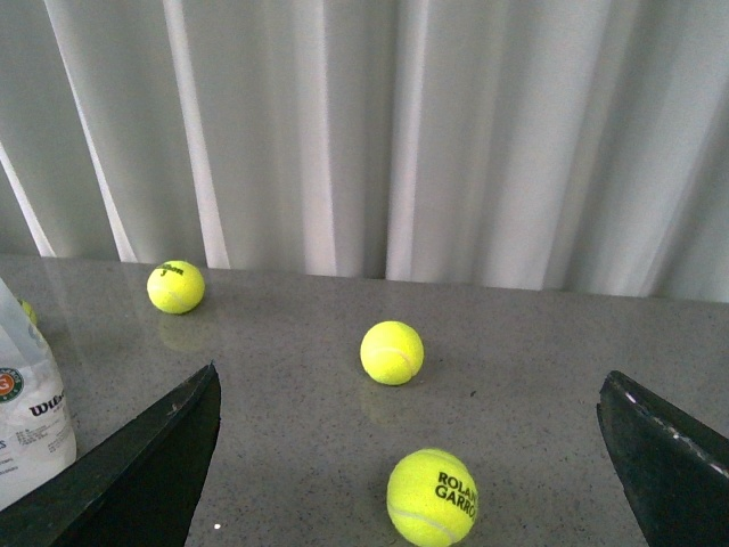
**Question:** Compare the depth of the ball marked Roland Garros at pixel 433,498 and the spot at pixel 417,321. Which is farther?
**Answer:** spot at pixel 417,321

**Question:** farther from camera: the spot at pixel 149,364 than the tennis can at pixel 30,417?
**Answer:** Yes

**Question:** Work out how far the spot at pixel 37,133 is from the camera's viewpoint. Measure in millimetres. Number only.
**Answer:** 631

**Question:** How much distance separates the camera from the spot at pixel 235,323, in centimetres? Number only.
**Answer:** 59.4

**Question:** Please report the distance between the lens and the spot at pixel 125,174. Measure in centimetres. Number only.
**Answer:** 64.2

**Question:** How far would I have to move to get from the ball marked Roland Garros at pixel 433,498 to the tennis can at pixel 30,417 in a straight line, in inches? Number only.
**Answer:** 11.2

